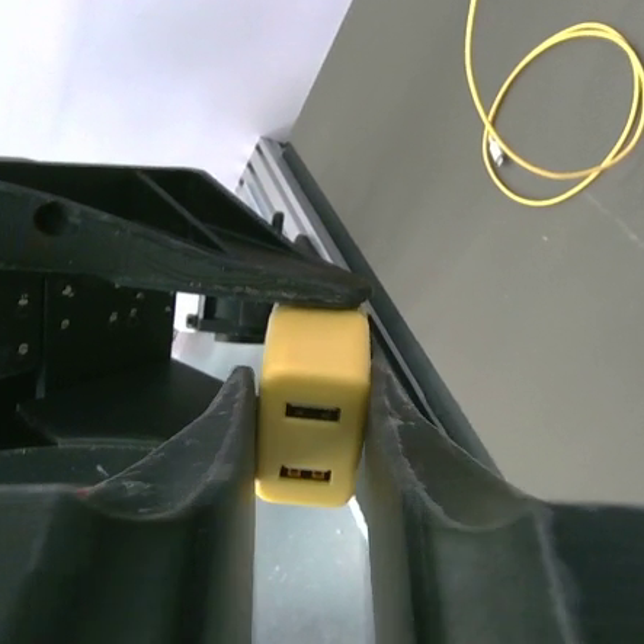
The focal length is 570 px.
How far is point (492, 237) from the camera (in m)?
0.446
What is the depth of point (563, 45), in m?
0.407
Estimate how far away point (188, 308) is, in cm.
54.8
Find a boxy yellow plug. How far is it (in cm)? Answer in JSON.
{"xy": [314, 390], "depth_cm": 12.5}
